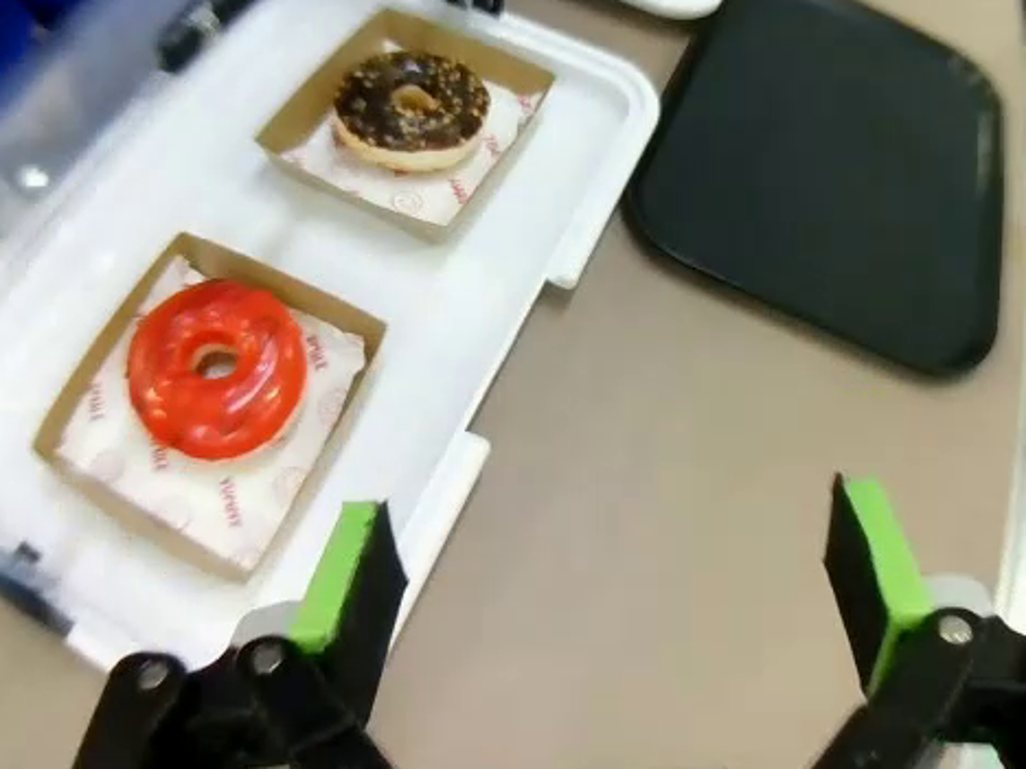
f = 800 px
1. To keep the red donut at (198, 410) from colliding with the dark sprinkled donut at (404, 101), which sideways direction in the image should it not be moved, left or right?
right
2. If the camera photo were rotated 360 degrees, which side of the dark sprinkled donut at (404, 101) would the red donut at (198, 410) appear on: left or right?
left
